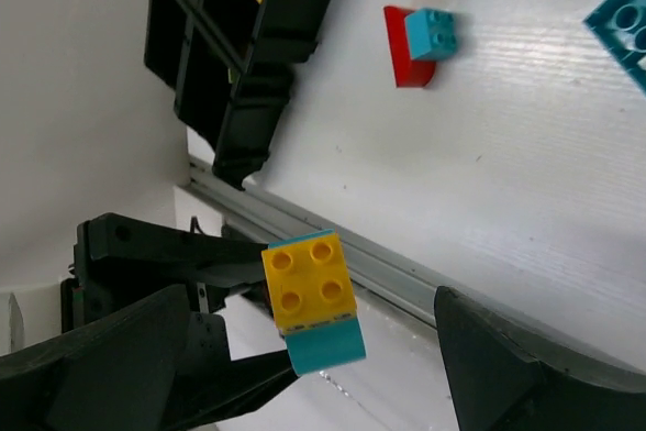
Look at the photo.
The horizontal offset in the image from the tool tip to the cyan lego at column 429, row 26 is eight centimetres to the right.
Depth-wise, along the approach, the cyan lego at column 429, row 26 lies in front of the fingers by twenty-four centimetres.
